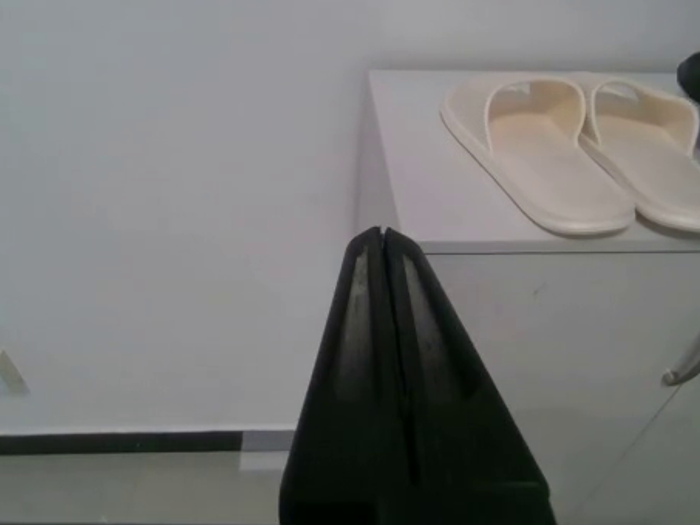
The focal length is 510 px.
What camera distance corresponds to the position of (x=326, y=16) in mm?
539

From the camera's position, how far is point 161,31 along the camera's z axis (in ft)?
1.75

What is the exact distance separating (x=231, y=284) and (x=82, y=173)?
10.01 inches

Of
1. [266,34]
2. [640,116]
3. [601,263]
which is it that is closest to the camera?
[601,263]

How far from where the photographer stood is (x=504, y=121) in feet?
1.43

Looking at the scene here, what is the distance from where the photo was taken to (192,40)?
21.31 inches

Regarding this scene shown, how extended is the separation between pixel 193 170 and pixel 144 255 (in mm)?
164

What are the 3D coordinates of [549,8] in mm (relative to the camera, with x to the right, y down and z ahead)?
(221, -282, 557)

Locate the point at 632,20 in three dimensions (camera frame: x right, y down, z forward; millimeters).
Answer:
(324, -277, 576)

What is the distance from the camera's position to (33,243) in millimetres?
684

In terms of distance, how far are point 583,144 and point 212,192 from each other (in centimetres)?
44.7

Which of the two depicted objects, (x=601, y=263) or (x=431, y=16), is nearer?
(x=601, y=263)

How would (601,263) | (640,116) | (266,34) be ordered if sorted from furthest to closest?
1. (266,34)
2. (640,116)
3. (601,263)

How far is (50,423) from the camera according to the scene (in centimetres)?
96.2

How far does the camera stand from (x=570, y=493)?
643mm

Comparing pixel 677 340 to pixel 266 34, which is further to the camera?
pixel 266 34

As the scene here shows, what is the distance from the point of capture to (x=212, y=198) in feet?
2.18

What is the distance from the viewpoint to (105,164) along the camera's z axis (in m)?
0.62

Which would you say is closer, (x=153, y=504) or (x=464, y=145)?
(x=464, y=145)

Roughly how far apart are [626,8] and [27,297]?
2.923 ft

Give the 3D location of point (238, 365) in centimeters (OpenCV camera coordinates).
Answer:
(-20.0, 18.3, 88.7)

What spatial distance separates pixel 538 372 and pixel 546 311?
0.08 m

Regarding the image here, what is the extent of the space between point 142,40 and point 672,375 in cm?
62.9
